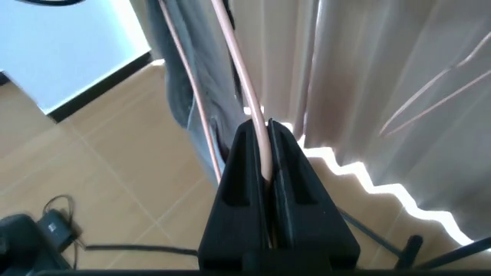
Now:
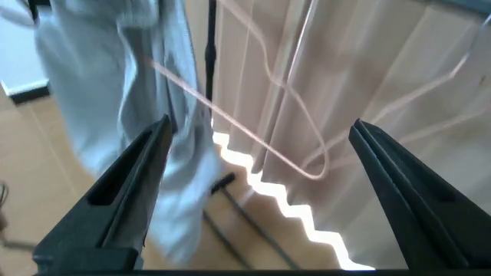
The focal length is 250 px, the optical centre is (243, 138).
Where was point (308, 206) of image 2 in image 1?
[361, 163]
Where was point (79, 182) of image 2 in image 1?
[131, 182]
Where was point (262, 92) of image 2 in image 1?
[290, 51]
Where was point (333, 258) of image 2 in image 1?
[398, 207]
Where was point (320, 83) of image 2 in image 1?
[357, 24]
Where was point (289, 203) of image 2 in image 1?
[339, 164]
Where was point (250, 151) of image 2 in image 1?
[287, 117]
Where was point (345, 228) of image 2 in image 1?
[407, 175]
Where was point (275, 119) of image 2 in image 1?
[309, 78]
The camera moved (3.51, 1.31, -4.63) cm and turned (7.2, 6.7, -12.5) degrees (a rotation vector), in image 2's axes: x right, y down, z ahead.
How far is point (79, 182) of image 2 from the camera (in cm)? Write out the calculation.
Same point in image 1: (131, 182)
Lens distortion: small
Without the rotation = (131, 182) rotated by (-7.2, -6.7, 12.5) degrees = (79, 188)
Parallax in y = 188 − 182 = 6 px, too small to triangulate
Depth ≈ 127.3 cm
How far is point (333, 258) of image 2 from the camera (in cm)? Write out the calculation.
Same point in image 1: (398, 207)
Lens distortion: small
Without the rotation = (398, 207) rotated by (-7.2, -6.7, 12.5) degrees = (346, 266)
Parallax in x = 346 − 333 = 13 px
Pixels from centre = 346 − 243 = 103 px
Depth = (focal length × move right − pixels from centre × move ahead) ÷ parallax = (250 × 3.51 − 103 × (-4.63)) ÷ 13 = (877.5 − (-476.89)) ÷ 13 = 1354.39 ÷ 13 = 104.2 cm
